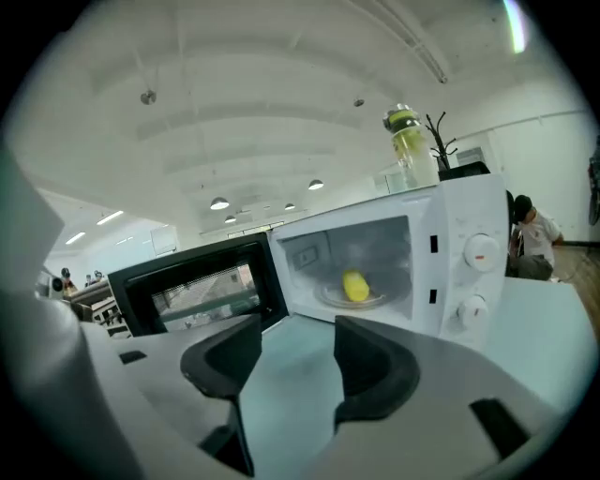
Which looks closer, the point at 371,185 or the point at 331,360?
the point at 331,360

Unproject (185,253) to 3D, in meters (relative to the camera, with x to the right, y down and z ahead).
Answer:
(-0.213, 0.017, 0.219)

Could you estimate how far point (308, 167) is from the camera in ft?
16.184

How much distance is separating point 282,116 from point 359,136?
2.488m

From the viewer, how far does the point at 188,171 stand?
3.080 m

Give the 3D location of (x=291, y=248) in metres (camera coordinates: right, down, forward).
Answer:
(-0.026, 0.012, 0.384)

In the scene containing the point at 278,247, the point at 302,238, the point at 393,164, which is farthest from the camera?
the point at 393,164

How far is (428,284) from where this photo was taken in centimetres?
15.9

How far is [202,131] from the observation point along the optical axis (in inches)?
87.41

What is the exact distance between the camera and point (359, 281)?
10.77 inches

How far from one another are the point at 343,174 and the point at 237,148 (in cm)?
362.7

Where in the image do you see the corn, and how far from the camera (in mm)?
(355,286), 273 mm

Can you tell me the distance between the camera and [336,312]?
28.5cm

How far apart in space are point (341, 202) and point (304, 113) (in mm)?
3456

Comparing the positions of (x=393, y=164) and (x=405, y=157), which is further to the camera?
(x=393, y=164)

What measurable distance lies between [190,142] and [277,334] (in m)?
4.047

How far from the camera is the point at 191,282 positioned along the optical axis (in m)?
0.229

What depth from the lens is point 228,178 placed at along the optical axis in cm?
411.1
